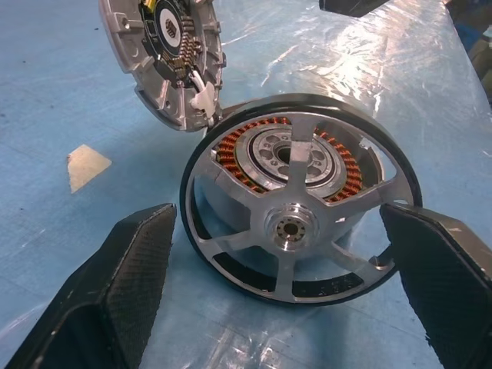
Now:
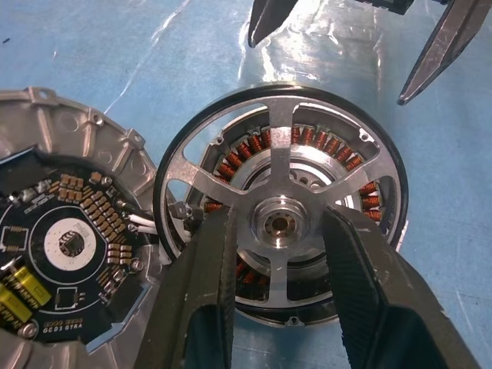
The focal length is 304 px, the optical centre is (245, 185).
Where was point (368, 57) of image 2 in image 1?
[369, 99]
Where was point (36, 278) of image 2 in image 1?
moved
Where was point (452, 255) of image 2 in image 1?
hidden
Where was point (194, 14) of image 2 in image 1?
[238, 46]
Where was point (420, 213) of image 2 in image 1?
hidden
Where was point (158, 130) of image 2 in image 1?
hidden
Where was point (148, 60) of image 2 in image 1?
hidden
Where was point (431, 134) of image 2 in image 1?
[412, 153]
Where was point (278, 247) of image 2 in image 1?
moved
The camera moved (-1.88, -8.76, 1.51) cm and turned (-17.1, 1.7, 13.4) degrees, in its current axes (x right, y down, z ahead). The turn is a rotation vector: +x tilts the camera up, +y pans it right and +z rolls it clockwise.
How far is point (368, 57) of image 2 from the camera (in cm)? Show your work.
In image 1: (369, 99)
Lens distortion: small
With the camera's turn undone = (369, 99) rotated by (17.1, -1.7, -13.4) degrees = (339, -41)
Disparity in y = -41 - 57 = -98 px
Pixels from centre = -41 - 185 = -226 px
Depth = (focal length × move down - pixels from centre × move ahead) / disparity = (304 × (-8.76) - (-226) × 1.51) / (-98) = (-2663.04 - (-341.26)) / (-98) = -2321.78 / (-98) = 23.7 cm
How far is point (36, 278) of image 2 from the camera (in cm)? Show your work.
In image 1: it moved, so can't triangulate
Depth ≈ 9.1 cm
